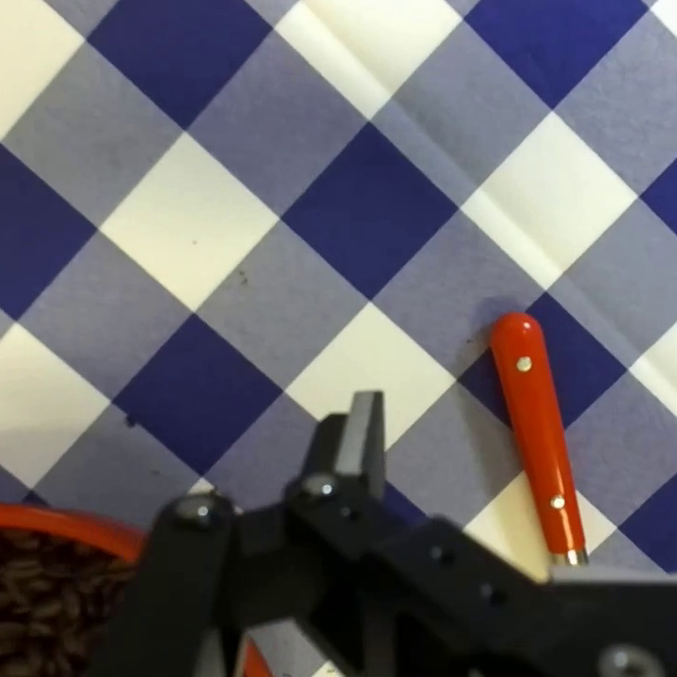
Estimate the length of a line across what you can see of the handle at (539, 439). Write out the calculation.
True size ≈ 1.6 cm
Opposite edges: (518, 445), (564, 434)
Size in the image = √((564 − 518)² + (445 − 434)²) = 47 px
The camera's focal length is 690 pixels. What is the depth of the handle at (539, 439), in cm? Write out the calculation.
Distance = focal length × true size ÷ size in the image = 690 × 1.6 ÷ 47 = 23.5 cm
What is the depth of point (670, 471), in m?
0.25
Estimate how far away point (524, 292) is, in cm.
24.0
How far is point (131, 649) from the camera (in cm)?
7.9
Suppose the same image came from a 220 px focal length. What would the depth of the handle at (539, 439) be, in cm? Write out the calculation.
Distance = focal length × true size ÷ size in the image = 220 × 1.6 ÷ 47 = 7.5 cm
